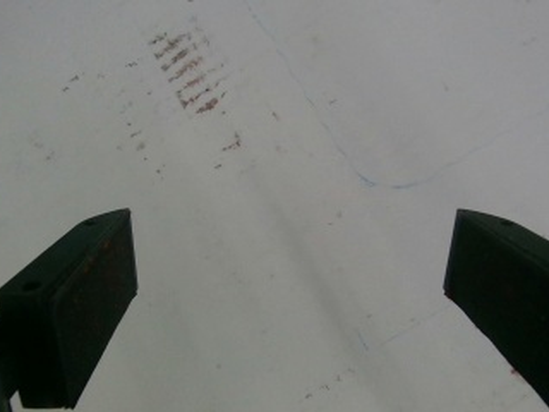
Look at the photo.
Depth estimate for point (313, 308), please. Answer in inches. I'd estimate 9.2 in.
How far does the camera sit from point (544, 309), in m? Looks like 0.071 m.
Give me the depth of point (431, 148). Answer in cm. I'd say 24.7 cm.
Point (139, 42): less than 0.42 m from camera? Yes.
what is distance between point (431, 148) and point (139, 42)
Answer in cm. Straight line: 21.8 cm.
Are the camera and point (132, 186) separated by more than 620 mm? No.
